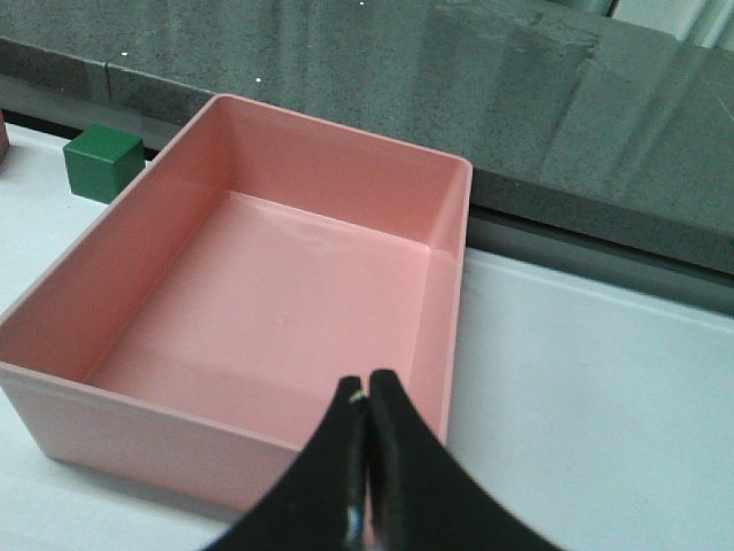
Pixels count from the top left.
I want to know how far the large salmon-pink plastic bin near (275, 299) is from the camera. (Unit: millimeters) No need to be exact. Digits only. 470
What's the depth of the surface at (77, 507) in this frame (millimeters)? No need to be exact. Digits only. 327
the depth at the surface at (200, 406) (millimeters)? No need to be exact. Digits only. 385
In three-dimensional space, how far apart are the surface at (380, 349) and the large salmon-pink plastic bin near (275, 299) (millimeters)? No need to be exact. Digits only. 97
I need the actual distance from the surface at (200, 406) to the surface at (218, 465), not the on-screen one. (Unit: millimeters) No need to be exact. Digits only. 91
